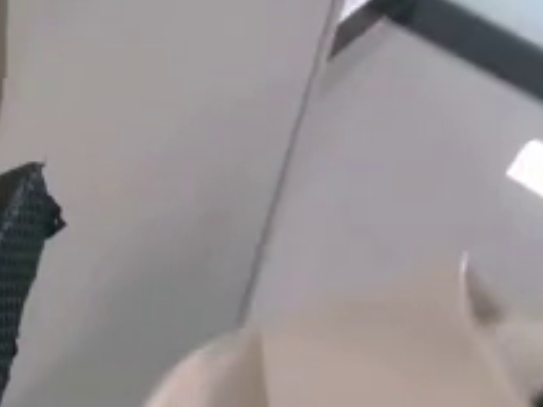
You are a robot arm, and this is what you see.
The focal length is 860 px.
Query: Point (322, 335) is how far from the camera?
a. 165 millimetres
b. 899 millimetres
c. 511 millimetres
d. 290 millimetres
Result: d
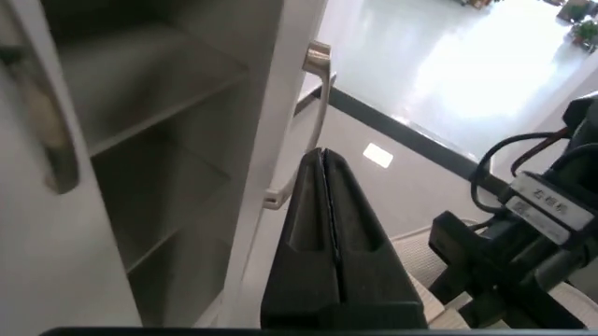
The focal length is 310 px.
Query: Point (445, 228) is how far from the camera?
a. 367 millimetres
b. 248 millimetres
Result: b
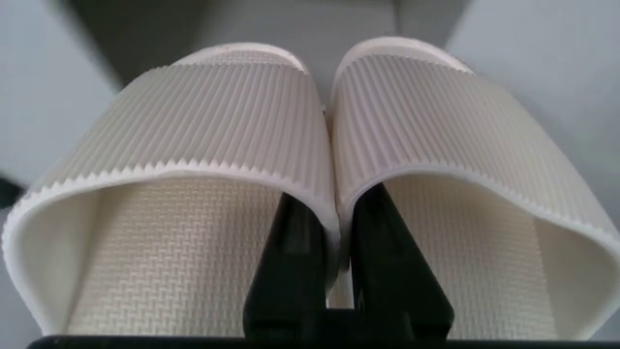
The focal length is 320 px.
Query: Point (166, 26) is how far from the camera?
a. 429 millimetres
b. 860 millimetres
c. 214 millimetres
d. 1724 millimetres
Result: a
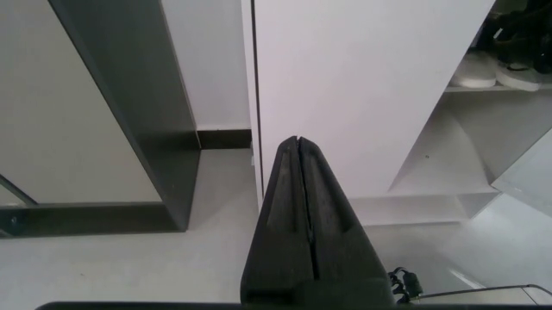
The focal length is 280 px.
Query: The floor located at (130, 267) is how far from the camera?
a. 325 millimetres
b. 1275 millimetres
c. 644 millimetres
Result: c
